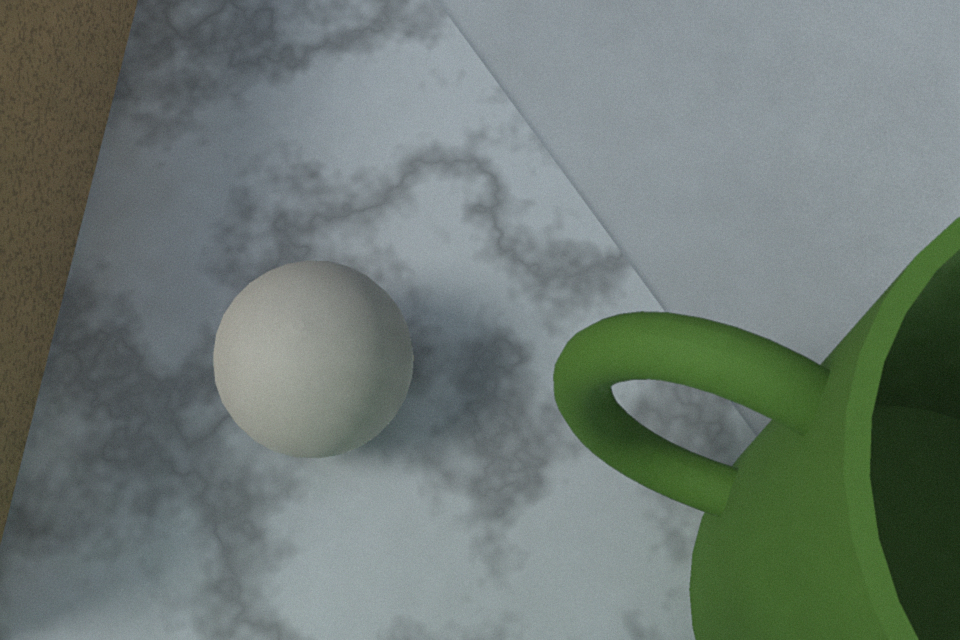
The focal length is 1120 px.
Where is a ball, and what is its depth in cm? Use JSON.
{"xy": [313, 359], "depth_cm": 20.9}
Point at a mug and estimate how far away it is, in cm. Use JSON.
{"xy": [812, 480], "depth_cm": 14.3}
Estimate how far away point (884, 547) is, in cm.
23.0
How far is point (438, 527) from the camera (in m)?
0.237
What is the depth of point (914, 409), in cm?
24.0
